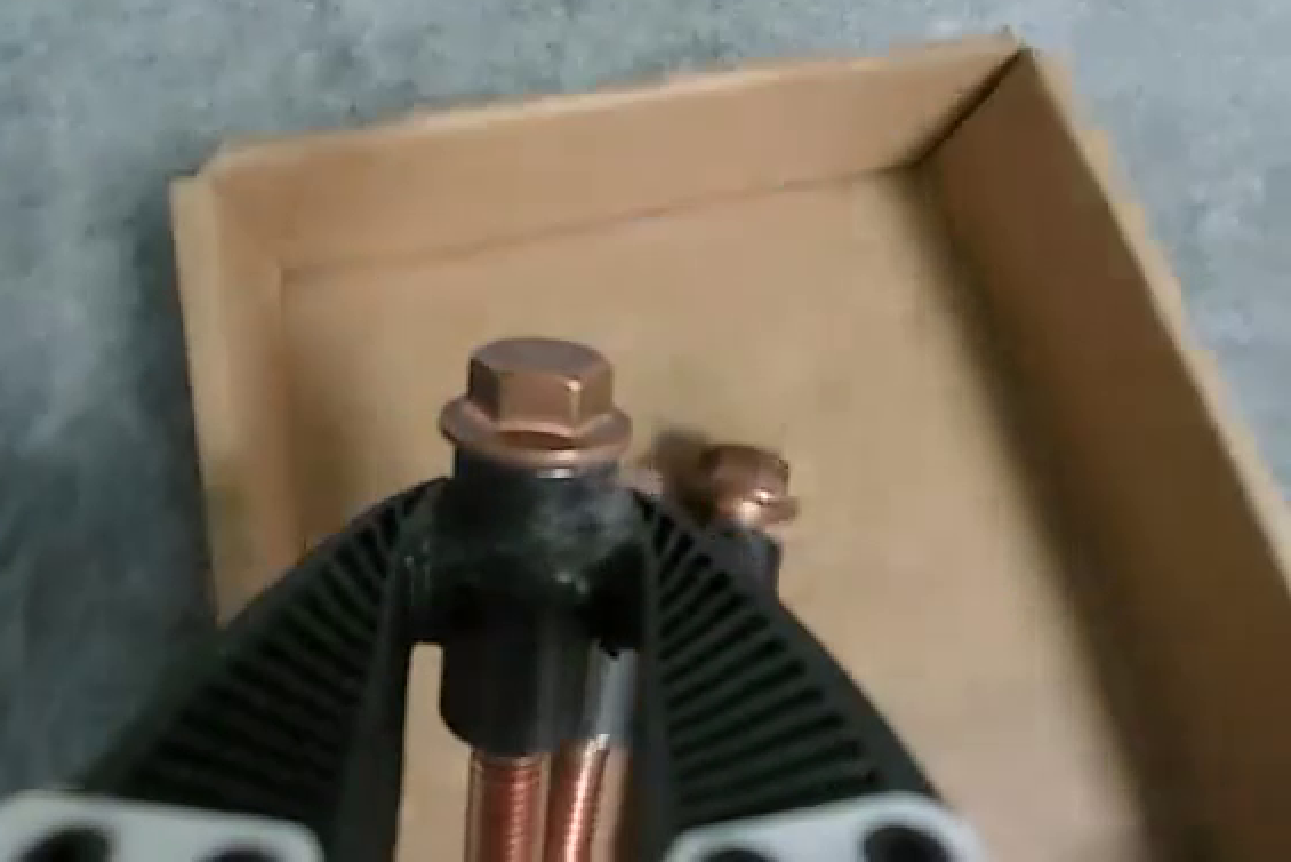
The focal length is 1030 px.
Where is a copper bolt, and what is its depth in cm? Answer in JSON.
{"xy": [538, 410], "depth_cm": 11.4}
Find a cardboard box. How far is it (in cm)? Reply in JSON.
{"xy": [883, 268], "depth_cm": 21.7}
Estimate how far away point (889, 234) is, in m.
0.221
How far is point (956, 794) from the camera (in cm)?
17.7
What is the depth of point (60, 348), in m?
0.192
